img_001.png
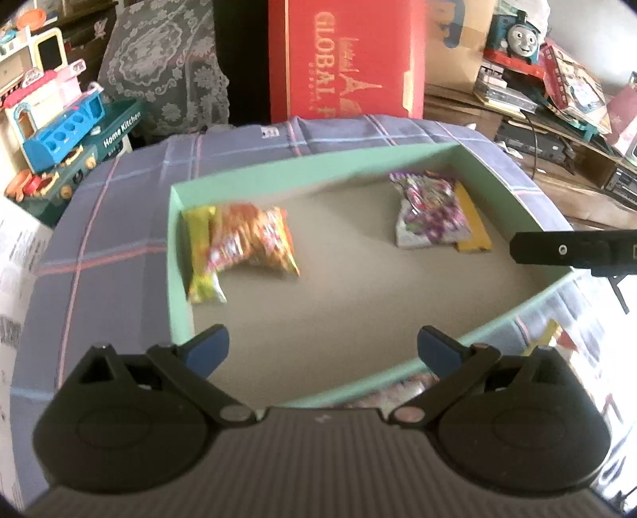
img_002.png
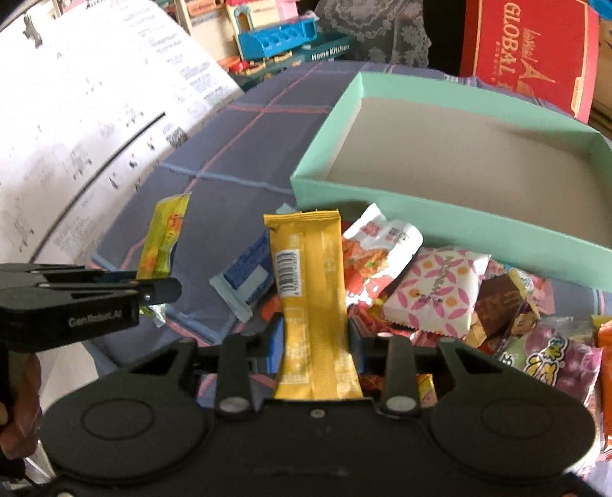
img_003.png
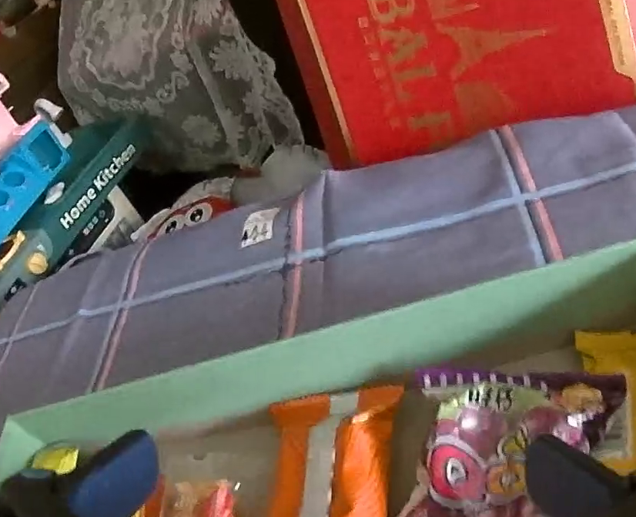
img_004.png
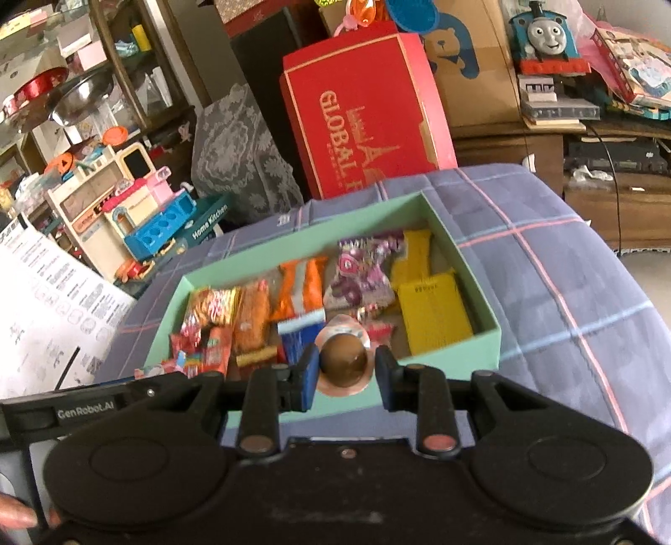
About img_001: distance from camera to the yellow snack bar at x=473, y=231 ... 325 mm
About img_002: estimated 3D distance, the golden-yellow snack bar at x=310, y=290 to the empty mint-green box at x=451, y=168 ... 229 mm
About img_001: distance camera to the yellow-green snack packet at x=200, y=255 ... 255 mm
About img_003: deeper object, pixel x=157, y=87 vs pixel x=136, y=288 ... pixel x=157, y=87
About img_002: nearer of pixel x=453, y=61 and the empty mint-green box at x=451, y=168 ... the empty mint-green box at x=451, y=168
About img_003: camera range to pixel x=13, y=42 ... 1008 mm
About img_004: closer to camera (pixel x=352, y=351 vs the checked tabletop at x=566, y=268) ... pixel x=352, y=351
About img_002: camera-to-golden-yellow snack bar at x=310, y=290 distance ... 149 mm
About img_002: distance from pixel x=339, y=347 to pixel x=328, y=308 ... 21 mm
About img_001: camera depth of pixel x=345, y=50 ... 507 mm
